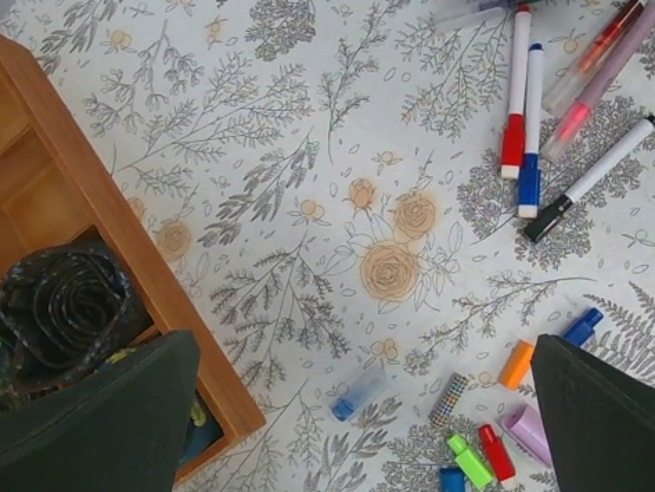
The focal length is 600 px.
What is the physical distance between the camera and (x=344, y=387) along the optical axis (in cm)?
39.8

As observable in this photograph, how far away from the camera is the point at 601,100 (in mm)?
365

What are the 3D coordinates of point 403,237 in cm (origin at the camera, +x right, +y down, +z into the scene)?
(5.1, -0.5, 39.4)

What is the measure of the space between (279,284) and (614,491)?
1.088 feet

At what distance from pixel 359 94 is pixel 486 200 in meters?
0.11

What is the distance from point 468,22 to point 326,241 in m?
0.17

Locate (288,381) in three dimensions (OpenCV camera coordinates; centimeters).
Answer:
(-2.6, 9.3, 40.9)

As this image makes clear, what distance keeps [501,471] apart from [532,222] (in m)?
0.16

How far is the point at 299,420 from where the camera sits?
1.330 ft

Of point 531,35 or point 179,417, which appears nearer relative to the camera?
point 179,417

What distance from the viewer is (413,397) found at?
0.39m

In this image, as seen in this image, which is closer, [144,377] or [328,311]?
[144,377]

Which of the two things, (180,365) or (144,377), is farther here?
(180,365)

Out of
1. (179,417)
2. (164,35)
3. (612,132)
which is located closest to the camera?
(179,417)

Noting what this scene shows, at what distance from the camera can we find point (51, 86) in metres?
0.47

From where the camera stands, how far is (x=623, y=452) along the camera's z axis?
0.09m

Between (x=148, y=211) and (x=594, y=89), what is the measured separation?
317 millimetres

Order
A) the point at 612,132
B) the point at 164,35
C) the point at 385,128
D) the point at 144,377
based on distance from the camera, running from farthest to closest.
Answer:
the point at 164,35 > the point at 385,128 > the point at 612,132 > the point at 144,377

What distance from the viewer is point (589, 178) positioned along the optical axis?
35.6cm

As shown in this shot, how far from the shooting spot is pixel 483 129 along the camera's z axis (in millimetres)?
385

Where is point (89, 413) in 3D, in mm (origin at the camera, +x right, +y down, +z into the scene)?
(-37, 26, 95)

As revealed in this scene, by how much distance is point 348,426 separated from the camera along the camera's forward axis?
395 mm

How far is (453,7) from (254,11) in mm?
143
